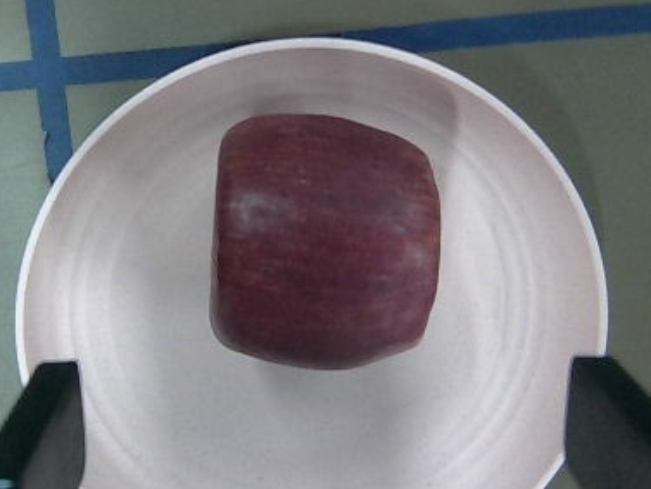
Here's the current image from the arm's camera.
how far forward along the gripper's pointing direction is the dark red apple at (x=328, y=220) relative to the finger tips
about 2.2 in
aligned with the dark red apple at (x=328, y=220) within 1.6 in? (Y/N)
Y
